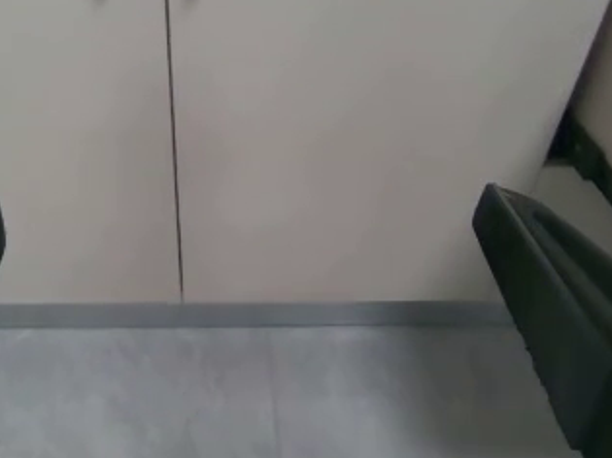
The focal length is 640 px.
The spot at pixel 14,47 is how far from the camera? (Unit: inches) around 22.9 inches
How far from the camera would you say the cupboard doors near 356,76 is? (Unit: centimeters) around 67.0 centimeters
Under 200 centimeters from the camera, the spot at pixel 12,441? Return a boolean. true
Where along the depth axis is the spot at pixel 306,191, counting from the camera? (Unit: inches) around 30.0 inches
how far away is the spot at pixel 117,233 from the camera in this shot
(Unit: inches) around 30.1 inches
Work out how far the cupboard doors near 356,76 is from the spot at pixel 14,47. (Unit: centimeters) around 34.4 centimeters
